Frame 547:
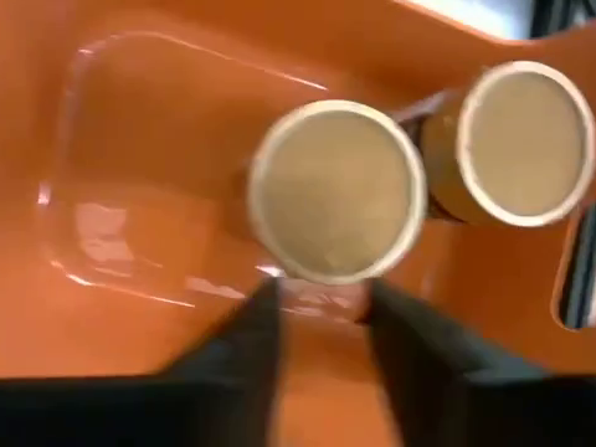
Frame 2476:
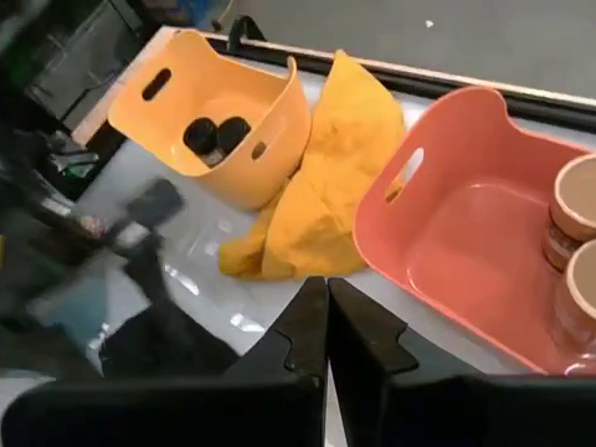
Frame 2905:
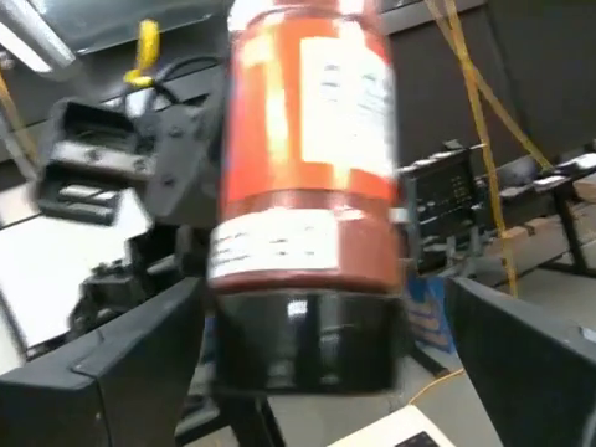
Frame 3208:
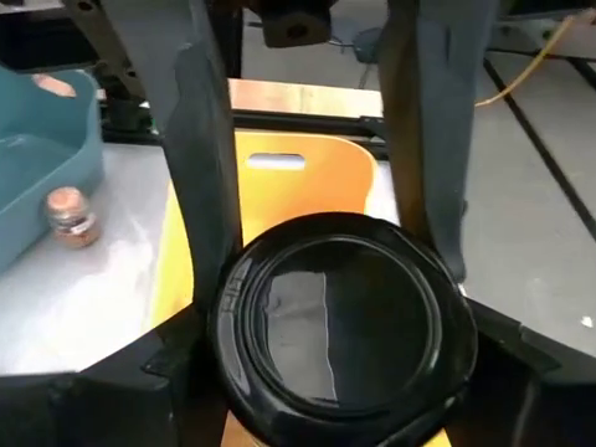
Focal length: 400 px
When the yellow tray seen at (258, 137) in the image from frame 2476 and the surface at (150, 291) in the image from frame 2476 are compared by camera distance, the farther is the yellow tray seen at (258, 137) in the image from frame 2476.
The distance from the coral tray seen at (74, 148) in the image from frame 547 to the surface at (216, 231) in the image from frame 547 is 8.6 centimetres.
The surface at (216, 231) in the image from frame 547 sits 22.8 centimetres from the camera.
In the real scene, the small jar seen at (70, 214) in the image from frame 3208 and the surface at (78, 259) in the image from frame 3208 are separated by 6.0 centimetres, point to point.
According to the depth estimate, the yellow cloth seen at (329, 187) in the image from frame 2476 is 46.1 centimetres from the camera.
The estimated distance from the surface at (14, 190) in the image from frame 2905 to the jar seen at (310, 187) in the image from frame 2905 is 388.2 centimetres.
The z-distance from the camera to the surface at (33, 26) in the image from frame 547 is 16.2 centimetres.
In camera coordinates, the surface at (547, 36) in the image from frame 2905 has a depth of 381.2 centimetres.
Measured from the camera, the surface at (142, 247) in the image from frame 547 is 22.0 centimetres away.
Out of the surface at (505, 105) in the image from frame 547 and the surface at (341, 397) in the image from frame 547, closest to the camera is the surface at (505, 105) in the image from frame 547.
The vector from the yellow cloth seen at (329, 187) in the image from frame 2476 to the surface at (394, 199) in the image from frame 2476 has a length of 10.4 centimetres.
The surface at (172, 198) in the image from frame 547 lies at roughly 22.2 centimetres from the camera.
